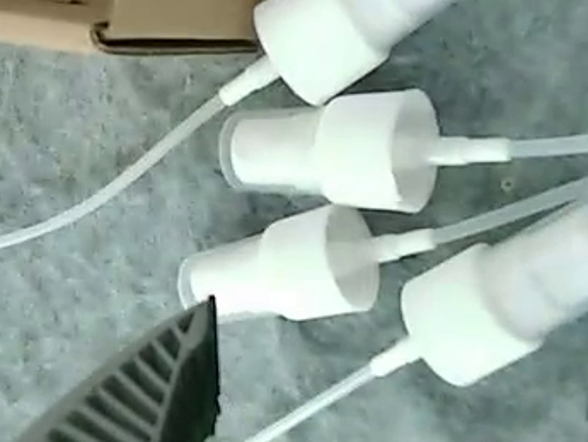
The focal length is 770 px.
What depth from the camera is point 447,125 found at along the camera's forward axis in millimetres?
164

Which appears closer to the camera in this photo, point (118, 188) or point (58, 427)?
point (58, 427)

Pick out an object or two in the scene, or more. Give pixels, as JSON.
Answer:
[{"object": "spray tops", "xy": [331, 149]}]

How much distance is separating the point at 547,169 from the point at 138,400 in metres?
0.10

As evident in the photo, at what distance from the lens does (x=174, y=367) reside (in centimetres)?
11.3

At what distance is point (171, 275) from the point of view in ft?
0.68

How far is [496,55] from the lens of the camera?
6.14 inches

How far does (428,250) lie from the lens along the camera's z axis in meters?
0.17

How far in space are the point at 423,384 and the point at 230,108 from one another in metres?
0.08

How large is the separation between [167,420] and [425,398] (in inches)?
3.43

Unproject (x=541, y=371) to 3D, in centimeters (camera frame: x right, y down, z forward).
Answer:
(5.2, 3.2, 16.2)

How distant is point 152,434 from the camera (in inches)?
3.93

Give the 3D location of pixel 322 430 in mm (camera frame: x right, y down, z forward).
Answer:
(7, 52, 189)

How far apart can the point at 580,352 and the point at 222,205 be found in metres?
0.09

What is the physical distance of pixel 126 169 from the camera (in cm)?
21.0

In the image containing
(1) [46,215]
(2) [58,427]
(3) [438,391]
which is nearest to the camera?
(2) [58,427]

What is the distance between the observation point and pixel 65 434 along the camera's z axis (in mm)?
99

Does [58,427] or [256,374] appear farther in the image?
[256,374]
